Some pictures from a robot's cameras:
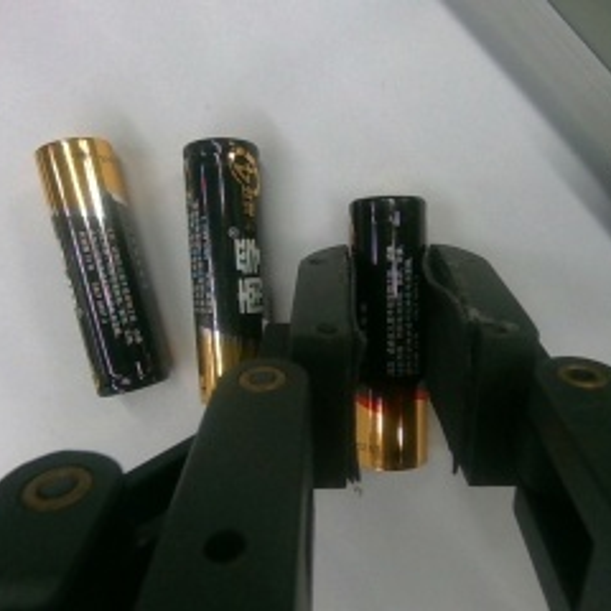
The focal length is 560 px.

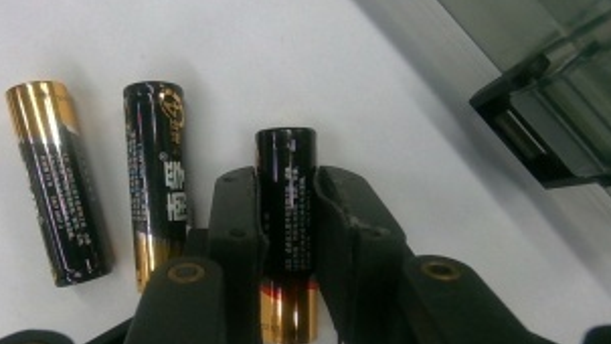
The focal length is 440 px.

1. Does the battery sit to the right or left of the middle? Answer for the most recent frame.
Left.
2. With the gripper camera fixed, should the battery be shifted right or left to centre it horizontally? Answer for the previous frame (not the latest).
Right.
